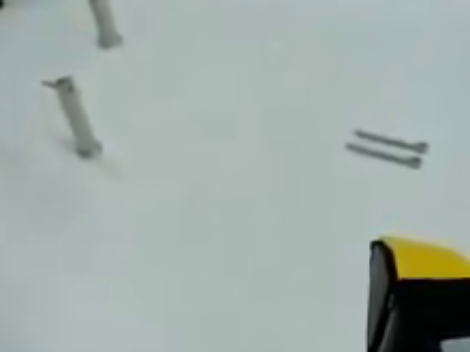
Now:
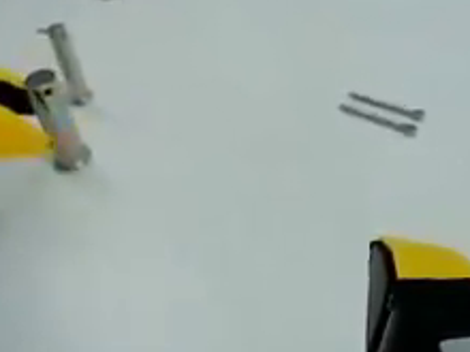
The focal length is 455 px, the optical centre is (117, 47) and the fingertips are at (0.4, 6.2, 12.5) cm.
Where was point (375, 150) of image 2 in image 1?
[379, 184]
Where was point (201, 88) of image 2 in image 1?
[207, 133]
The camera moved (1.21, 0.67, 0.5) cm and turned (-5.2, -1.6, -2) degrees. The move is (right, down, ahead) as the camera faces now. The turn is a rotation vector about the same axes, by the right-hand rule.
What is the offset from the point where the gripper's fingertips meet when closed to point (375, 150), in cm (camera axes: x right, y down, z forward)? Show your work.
Same point in image 1: (379, 184)
Lens distortion: too large to triangulate
Depth by eye ≈ 22.2 cm
Right of the camera ≈ 14.5 cm
Down from the camera ≈ 5.8 cm
Offset = (right, down, depth) − fingertips = (14.5, 5.8, 22.2) − (0.4, 6.2, 12.5) = (14.1, -0.4, 9.7) cm
Between the fingers? no
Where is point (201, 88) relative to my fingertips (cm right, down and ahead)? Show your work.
Same point in image 1: (207, 133)
Lens distortion: small
Without the rotation = (207, 133) rotated by (5.2, 1.6, 2) degrees = (217, 94)
Parallax in x = 217 − 201 = 16 px
Pixels from centre = 217 − 117 = 100 px
Depth = (focal length × move right − pixels from centre × move ahead) ÷ parallax = (455 × 1.21 − 100 × 0.5) ÷ 16 = (550.55 − 50) ÷ 16 = 500.55 ÷ 16 = 31.3 cm
Right of the camera = (x − centre x) × depth ÷ focal length = (201 − 117) × 31.3 ÷ 455 = 5.8 cm
Down from the camera = (y − centre y) × depth ÷ focal length = (88 − 47) × 31.3 ÷ 455 = 2.8 cm
Offset = (right, down, depth) − fingertips = (5.8, 2.8, 31.3) − (0.4, 6.2, 12.5) = (5.4, -3.4, 18.8) cm
Between the fingers? no
